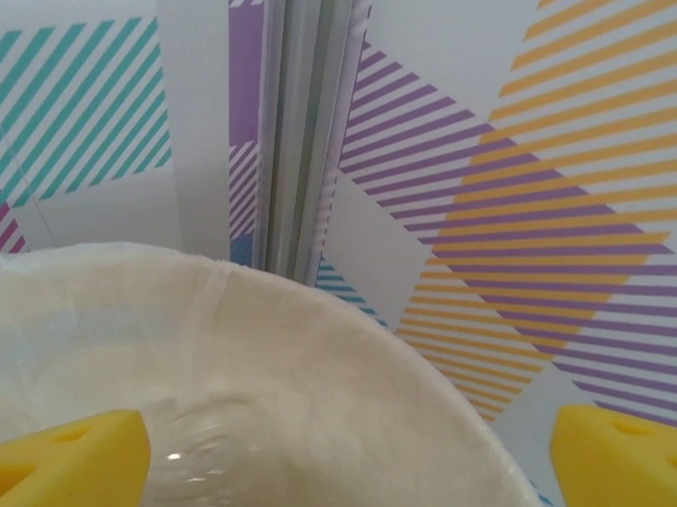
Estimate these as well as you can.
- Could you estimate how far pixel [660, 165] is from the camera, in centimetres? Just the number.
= 16.7
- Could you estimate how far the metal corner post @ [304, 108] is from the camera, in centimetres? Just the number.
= 28.4
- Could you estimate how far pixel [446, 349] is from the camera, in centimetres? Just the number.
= 30.0
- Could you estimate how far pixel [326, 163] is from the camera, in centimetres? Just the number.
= 31.8
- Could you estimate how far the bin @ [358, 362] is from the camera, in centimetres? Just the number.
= 18.6
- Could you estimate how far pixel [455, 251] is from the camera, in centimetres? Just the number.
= 26.3
